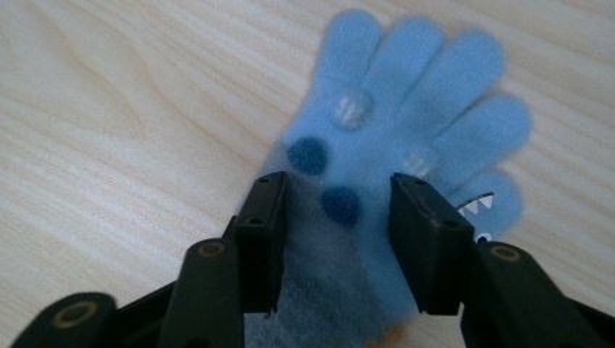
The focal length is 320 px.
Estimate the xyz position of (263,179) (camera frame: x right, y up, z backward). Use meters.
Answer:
(-0.013, -0.001, -0.093)

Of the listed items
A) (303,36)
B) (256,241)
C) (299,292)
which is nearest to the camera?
(256,241)

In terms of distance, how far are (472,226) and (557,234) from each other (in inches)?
2.57

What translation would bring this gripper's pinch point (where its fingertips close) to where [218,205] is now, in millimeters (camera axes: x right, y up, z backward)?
(-41, -3, -2)

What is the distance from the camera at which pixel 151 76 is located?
0.381ft

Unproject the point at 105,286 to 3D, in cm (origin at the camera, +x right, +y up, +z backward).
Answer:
(-7.5, -4.1, -11.6)

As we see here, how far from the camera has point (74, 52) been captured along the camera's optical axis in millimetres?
118

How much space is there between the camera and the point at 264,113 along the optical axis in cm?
11.3

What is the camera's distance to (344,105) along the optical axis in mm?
107

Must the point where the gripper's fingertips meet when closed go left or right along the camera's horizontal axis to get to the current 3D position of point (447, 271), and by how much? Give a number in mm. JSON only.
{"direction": "right", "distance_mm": 21}

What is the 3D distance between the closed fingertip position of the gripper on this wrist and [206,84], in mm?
61

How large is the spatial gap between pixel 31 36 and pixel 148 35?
0.046 metres

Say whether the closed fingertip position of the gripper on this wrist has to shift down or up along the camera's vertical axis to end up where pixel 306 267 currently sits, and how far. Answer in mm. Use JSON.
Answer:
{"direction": "down", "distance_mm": 20}

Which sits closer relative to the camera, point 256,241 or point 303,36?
point 256,241

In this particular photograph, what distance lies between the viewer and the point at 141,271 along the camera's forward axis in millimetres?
115

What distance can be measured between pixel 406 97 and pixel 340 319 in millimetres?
75

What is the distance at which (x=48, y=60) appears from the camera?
11.9cm

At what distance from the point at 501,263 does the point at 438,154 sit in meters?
0.052

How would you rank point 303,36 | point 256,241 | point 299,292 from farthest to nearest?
1. point 303,36
2. point 299,292
3. point 256,241

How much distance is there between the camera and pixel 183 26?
0.116 meters

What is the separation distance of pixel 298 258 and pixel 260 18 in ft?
0.281

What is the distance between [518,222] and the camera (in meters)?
0.107

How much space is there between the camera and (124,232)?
0.116 m

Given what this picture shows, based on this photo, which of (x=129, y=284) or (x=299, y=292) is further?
(x=129, y=284)

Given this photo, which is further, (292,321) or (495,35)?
(495,35)

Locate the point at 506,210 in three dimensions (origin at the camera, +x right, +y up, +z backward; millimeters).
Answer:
(69, -12, -107)

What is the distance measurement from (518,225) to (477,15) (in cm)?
7.4
